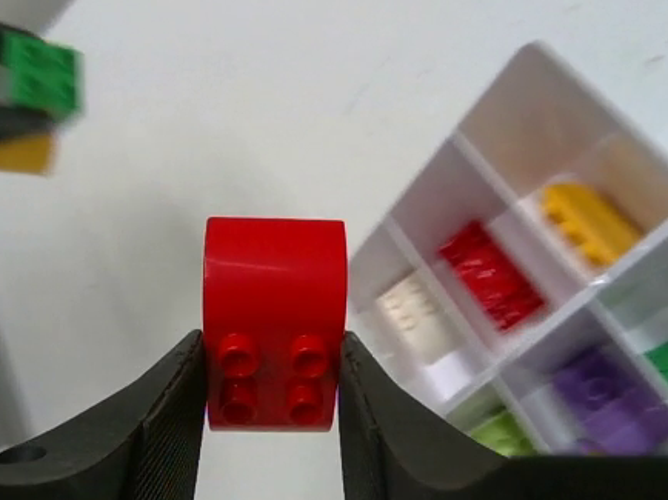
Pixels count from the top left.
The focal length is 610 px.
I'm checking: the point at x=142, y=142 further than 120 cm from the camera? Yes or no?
No.
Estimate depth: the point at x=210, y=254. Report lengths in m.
~0.130 m.
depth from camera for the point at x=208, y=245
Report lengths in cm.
~13.1 cm.
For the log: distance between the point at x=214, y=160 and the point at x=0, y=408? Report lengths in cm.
~30.1 cm.
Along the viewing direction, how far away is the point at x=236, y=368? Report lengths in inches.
~5.2 in.
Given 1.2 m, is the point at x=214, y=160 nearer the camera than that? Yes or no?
Yes.
